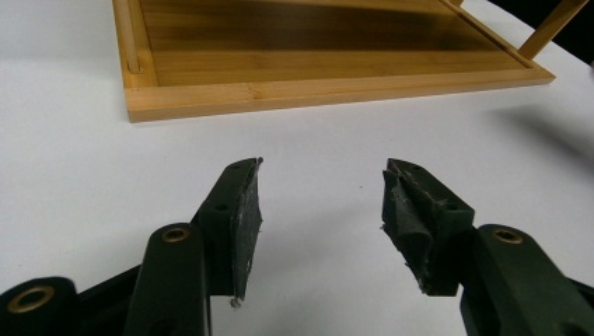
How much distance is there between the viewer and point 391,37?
0.338 metres

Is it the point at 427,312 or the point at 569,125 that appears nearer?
the point at 427,312

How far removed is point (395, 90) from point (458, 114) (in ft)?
0.224

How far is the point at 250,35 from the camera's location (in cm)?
26.7

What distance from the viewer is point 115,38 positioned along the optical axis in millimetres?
228

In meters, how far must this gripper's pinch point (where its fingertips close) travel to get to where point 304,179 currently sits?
0.074

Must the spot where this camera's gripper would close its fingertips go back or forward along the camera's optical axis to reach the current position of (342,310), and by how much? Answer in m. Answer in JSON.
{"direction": "forward", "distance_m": 0.030}

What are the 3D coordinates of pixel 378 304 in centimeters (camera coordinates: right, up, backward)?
(4.0, -6.7, -14.9)

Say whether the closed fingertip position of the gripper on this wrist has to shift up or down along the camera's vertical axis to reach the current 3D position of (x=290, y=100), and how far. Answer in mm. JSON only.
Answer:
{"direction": "up", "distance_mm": 57}

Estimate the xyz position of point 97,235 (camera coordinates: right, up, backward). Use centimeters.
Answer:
(-9.1, -3.1, -13.7)

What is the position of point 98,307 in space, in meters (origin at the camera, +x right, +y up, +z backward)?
(-0.041, -0.029, -0.063)

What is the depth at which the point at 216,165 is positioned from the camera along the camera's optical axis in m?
0.178

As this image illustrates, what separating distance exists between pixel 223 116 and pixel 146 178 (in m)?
0.066

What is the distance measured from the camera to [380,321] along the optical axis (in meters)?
0.144

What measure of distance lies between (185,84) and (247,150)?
6.7 cm

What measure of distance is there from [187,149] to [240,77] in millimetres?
77

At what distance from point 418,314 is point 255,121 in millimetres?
150

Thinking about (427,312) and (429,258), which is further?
(427,312)

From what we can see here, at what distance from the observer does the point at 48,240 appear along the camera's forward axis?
131 millimetres

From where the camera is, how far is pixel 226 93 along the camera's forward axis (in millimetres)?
207

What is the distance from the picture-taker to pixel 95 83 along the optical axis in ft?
0.640

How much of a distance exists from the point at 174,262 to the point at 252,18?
0.912ft

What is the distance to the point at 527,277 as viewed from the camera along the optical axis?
5.6cm

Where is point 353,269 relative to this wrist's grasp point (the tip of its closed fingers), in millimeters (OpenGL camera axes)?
(20, -45, -44)

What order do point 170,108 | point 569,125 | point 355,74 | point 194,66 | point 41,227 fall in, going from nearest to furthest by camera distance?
1. point 41,227
2. point 170,108
3. point 194,66
4. point 355,74
5. point 569,125

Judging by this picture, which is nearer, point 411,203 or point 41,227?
point 411,203

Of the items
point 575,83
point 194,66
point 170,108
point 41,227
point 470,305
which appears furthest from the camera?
point 575,83
